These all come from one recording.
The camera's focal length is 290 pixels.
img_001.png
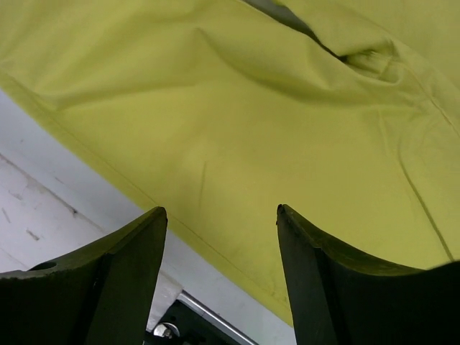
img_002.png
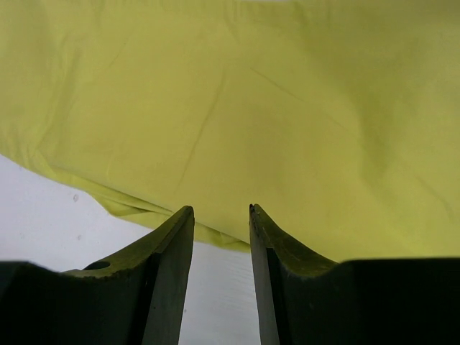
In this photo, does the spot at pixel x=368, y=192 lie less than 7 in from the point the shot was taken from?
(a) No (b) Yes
(a)
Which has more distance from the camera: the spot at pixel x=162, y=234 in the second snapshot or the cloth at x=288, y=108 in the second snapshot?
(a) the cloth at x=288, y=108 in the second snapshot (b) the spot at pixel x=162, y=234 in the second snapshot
(a)
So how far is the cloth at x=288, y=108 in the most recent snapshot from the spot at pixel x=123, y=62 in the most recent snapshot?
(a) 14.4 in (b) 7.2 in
(b)
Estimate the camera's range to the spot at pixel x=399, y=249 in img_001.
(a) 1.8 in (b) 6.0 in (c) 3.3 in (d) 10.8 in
(d)
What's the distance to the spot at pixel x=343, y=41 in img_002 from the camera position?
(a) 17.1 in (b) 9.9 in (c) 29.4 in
(b)
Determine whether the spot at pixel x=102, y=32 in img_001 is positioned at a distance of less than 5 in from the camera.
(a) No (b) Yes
(a)
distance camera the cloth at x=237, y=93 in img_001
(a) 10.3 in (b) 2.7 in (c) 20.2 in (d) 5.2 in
(a)
